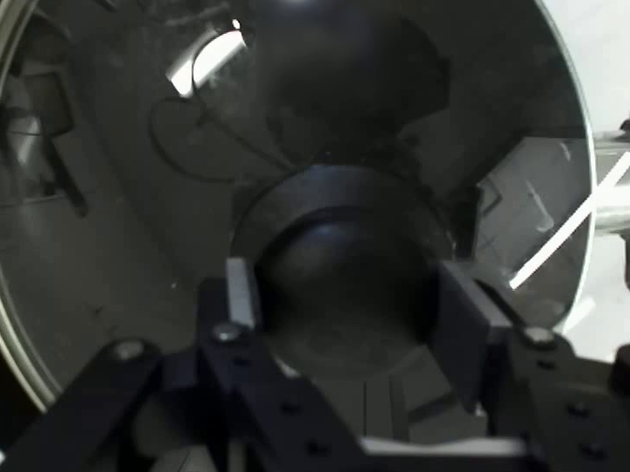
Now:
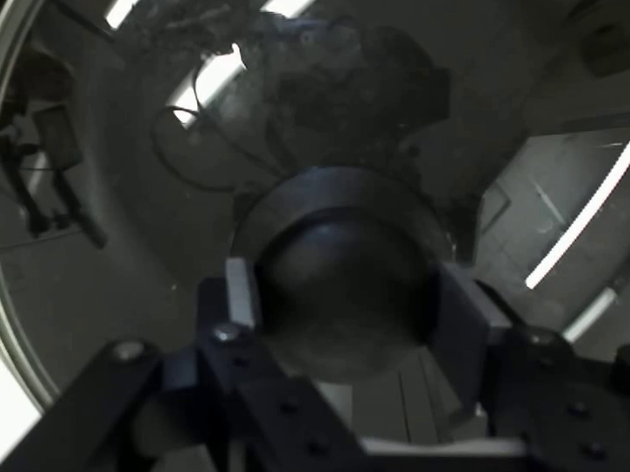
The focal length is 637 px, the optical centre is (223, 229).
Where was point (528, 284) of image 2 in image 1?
hidden
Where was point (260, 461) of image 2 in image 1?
on the gripper
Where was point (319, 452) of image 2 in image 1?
on the gripper
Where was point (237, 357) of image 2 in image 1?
on the gripper
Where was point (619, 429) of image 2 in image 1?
on the gripper
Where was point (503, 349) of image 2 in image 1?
on the gripper
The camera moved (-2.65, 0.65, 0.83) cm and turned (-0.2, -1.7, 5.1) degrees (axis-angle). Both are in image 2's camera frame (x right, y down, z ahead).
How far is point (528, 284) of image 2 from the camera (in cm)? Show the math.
In image 1: hidden, so can't triangulate
Depth by eye ≈ 21.9 cm
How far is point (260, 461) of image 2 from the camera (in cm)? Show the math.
In image 1: it moves with the camera, so can't triangulate
Depth by eye ≈ 9.5 cm
